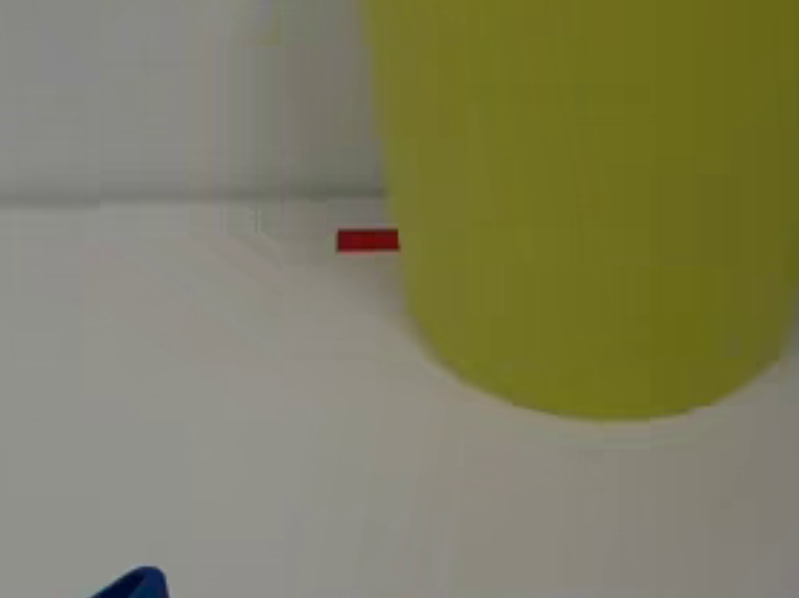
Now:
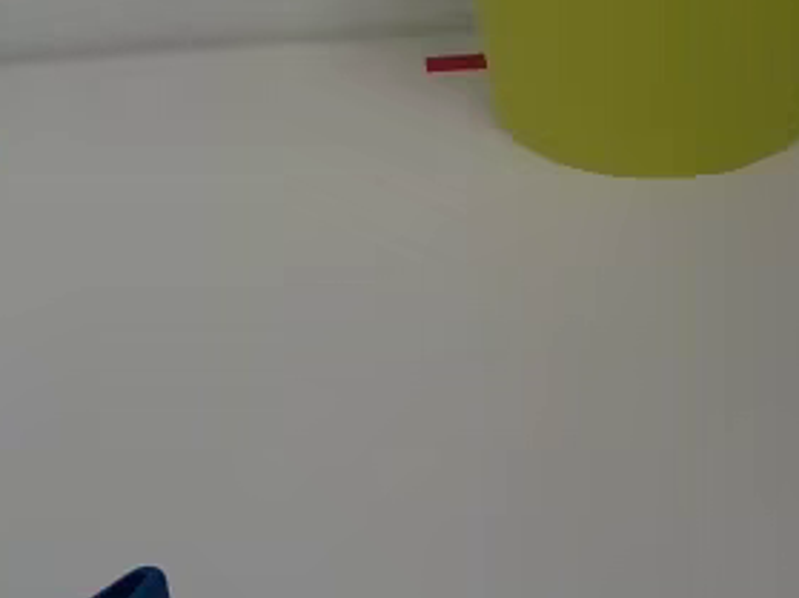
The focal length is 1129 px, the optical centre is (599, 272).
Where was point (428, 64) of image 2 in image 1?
[337, 239]
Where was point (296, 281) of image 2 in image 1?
[138, 549]
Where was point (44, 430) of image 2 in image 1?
out of view
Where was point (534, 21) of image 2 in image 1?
[458, 228]
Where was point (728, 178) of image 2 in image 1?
[685, 418]
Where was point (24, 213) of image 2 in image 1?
out of view
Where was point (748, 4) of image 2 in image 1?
[717, 225]
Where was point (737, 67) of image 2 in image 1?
[700, 294]
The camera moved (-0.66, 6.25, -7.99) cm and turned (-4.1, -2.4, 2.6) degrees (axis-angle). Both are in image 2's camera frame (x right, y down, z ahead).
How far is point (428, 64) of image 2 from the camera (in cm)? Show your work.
Same point in image 1: (337, 239)
Lens distortion: small
Corrected for the turn = (337, 239) rotated by (4.1, 2.4, -2.6) degrees = (382, 169)
Disparity in y = 169 − 64 = 105 px
Pixels from centre = 169 − 272 = -103 px
Depth = (focal length × move down − pixels from centre × move ahead) / disparity = (1129 × 6.25 − (-103) × (-7.99)) / 105 = (7056.25 − 822.97) / 105 = 6233.28 / 105 = 59.4 cm
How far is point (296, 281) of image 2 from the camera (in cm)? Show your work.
Same point in image 1: (138, 549)
Lens distortion: small
Corrected for the turn = (138, 549) rotated by (4.1, 2.4, -2.6) degrees = (210, 480)
Disparity in y = 480 − 281 = 199 px
Pixels from centre = 480 − 272 = 208 px
Depth = (focal length × move down − pixels from centre × move ahead) / disparity = (1129 × 6.25 − 208 × (-7.99)) / 199 = (7056.25 − (-1661.92)) / 199 = 8718.17 / 199 = 43.8 cm
